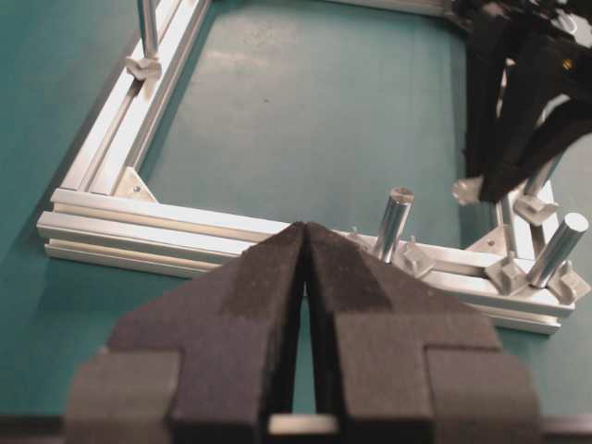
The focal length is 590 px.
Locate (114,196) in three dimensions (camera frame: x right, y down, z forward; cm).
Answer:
(-10.5, -1.4, 36.0)

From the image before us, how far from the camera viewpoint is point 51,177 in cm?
39.3

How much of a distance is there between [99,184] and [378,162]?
195 mm

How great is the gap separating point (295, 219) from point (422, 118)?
15.1cm

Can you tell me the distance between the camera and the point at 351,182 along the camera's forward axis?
41.1 cm

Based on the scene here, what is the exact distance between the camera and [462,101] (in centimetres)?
48.4

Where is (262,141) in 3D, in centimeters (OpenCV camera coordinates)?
(-1.7, -5.7, 43.3)

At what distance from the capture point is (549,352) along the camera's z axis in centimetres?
33.6

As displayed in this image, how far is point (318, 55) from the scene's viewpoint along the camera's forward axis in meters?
0.509

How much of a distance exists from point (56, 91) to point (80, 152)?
0.105 metres

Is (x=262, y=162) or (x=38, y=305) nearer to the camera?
(x=38, y=305)

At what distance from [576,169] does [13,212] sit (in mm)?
399

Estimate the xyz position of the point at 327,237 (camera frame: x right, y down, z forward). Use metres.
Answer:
(0.010, 0.004, 0.135)

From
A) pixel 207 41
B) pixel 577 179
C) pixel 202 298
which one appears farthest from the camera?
pixel 207 41

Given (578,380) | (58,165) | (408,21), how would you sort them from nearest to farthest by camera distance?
1. (578,380)
2. (58,165)
3. (408,21)

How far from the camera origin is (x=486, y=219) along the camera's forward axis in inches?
15.73

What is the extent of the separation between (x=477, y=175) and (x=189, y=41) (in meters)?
0.293

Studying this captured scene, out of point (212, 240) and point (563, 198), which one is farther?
point (563, 198)

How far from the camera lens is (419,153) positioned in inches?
17.22

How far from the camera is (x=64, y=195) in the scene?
0.346 meters

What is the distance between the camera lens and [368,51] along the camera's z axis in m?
0.519

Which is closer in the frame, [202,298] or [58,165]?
[202,298]

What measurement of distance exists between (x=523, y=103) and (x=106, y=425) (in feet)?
0.802
